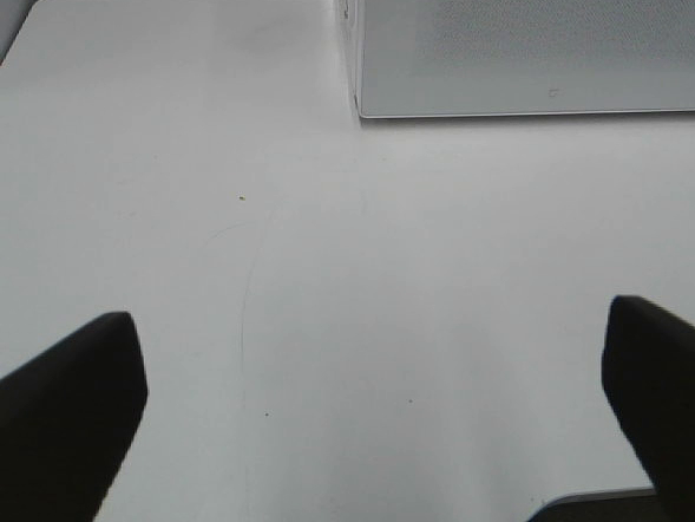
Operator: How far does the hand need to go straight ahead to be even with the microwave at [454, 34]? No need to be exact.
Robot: About 39 cm.
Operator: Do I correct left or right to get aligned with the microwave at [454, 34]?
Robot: Right.
